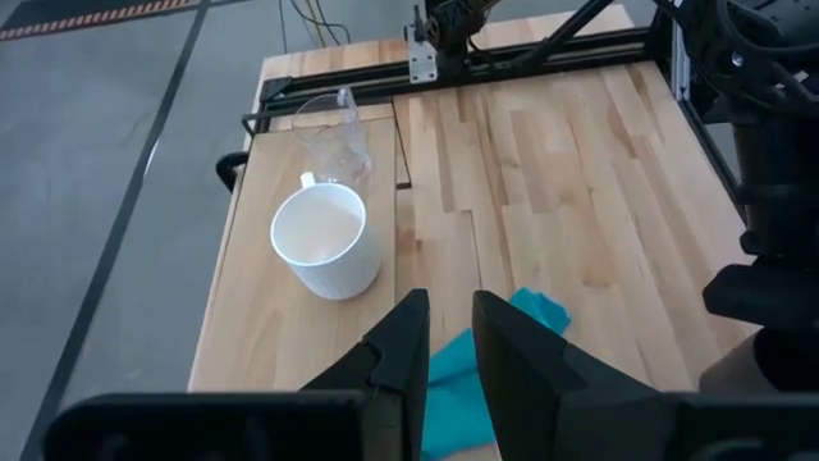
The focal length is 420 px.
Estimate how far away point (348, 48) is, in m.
0.899
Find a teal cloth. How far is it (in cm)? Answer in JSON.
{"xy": [458, 430], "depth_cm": 45.8}
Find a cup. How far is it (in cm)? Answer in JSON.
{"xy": [323, 238], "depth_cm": 43.0}
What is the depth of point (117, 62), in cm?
242.9
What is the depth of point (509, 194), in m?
0.645
